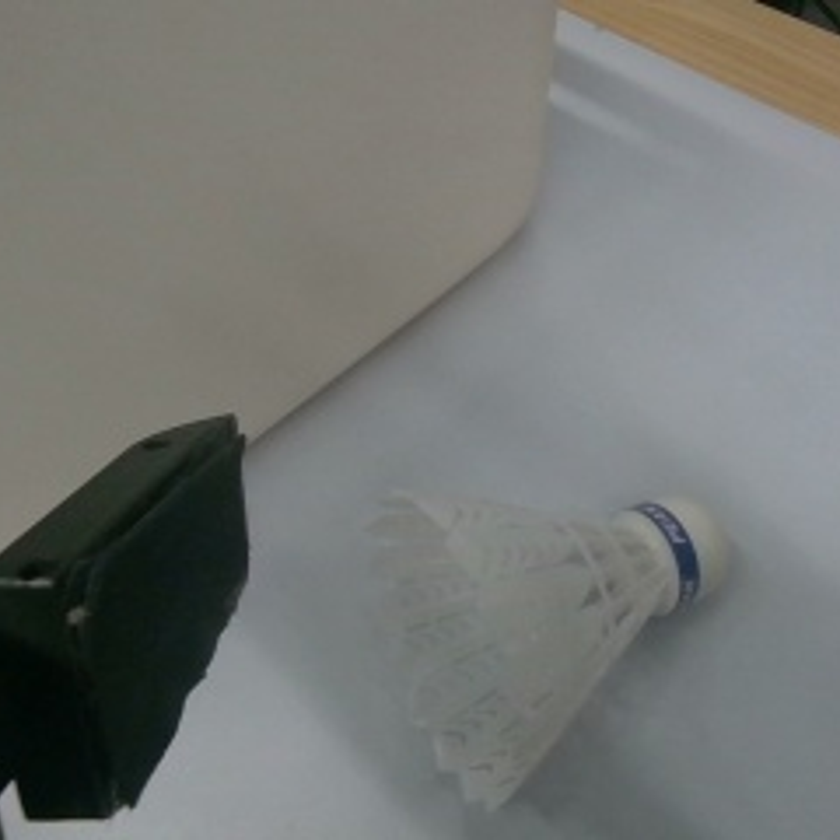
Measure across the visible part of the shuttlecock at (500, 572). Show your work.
True size ≈ 5.2 cm
Edges: (419, 495), (606, 673)
Size in the image = √((606 - 419)² + (673 - 495)²) = 258 px
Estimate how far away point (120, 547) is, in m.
0.065
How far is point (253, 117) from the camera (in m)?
0.135
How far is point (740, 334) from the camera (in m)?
0.234
